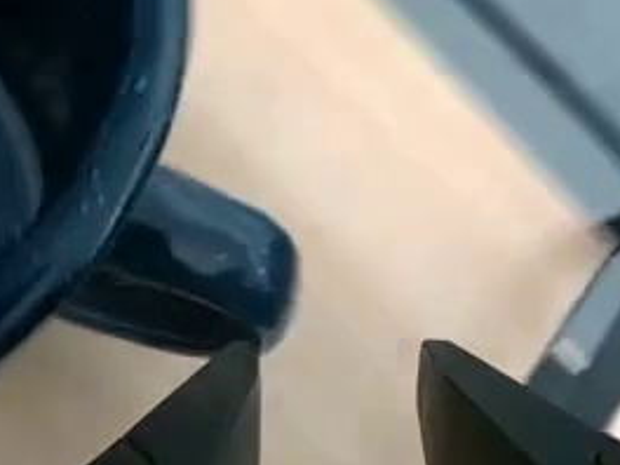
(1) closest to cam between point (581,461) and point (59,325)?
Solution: Point (581,461).
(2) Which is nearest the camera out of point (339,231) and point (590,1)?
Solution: Point (339,231).
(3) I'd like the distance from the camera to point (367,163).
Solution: 18.9cm.
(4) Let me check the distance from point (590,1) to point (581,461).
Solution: 180.4cm.
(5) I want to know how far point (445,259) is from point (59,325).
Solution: 9.2cm.
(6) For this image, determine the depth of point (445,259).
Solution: 19.0cm.
